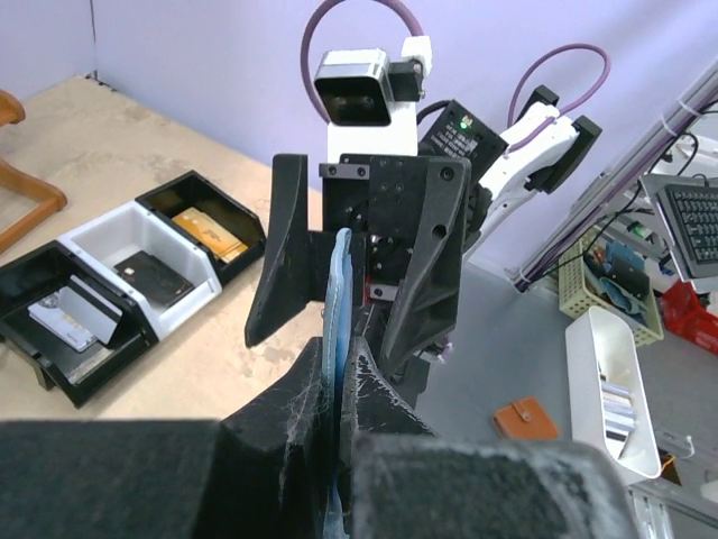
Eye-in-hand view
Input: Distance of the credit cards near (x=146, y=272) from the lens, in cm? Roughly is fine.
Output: About 65 cm.
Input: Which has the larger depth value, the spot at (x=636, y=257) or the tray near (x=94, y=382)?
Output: The spot at (x=636, y=257).
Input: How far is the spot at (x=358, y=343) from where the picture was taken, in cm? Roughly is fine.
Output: About 14 cm.
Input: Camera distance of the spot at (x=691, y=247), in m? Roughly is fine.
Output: About 0.64 m.
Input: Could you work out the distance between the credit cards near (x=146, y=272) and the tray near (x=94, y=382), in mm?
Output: About 195 mm.
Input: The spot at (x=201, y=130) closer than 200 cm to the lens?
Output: Yes.
